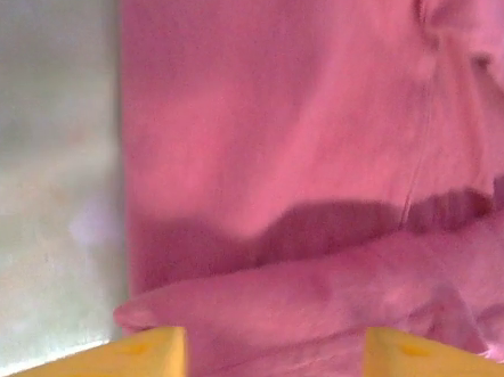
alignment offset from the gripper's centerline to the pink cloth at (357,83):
right: 3 centimeters, then up: 2 centimeters
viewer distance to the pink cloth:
16 centimeters
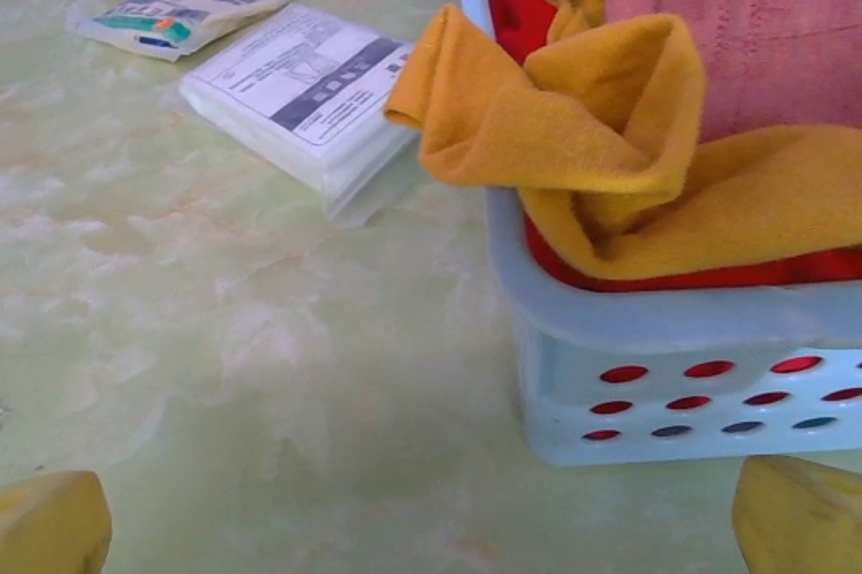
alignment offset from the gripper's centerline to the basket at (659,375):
right: 4 centimeters, then up: 0 centimeters
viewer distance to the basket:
11 centimeters
